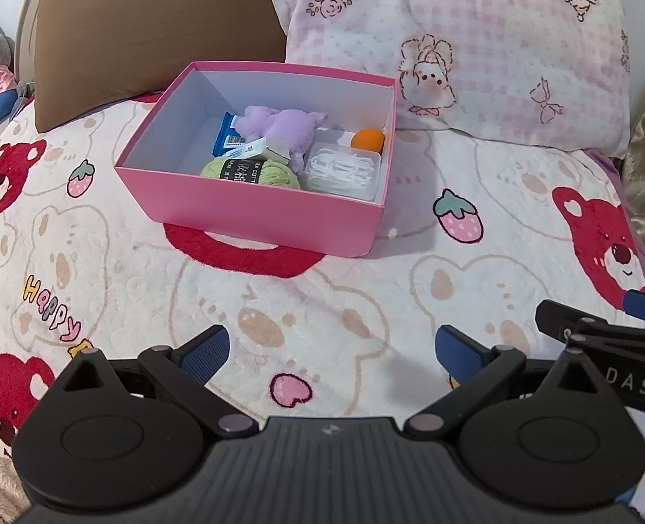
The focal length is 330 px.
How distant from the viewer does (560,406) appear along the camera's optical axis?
55mm

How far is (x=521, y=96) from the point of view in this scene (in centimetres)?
38.3

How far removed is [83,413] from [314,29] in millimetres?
490

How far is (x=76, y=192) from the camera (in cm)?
40.5

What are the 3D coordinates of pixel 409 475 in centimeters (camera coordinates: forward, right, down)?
(4.7, 1.5, 3.8)

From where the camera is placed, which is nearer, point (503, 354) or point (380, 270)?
point (503, 354)

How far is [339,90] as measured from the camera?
38.1 cm

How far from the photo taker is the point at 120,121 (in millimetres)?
465

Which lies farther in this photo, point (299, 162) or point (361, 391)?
point (299, 162)

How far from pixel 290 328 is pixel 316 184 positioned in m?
0.178

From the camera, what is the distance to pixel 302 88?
15.30 inches

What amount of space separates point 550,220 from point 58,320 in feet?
2.234

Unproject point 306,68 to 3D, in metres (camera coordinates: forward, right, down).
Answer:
(0.358, -0.021, -0.243)

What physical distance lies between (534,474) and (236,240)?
0.361 metres

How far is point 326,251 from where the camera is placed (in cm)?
36.0

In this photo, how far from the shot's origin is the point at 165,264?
34.9 centimetres

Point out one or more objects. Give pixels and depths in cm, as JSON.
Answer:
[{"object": "small white carton", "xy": [264, 150], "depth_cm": 33.6}, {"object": "orange ball", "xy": [368, 138], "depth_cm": 40.4}, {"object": "open pink box", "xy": [255, 214], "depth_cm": 31.8}, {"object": "green yarn ball", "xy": [251, 172], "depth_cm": 32.1}, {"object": "purple plush toy", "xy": [285, 127], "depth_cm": 37.5}, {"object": "blue packet", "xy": [226, 133], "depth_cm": 41.6}]

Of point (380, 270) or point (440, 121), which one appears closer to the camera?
point (380, 270)
